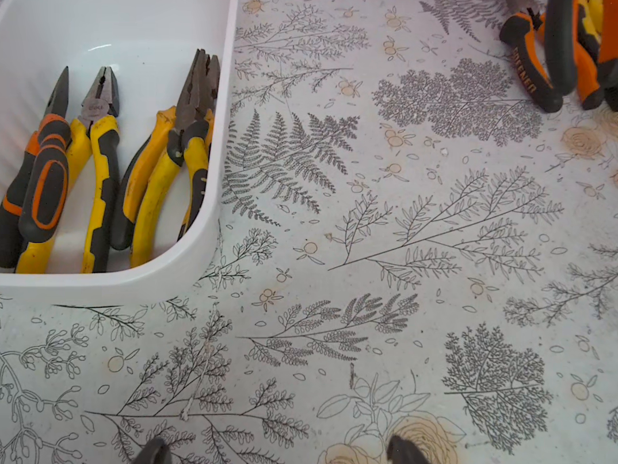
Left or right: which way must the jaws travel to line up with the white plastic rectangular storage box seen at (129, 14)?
left

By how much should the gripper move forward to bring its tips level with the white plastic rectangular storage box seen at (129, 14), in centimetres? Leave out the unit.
28.2

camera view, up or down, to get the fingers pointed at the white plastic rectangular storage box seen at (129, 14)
up

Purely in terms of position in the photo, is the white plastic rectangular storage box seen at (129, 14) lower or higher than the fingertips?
higher

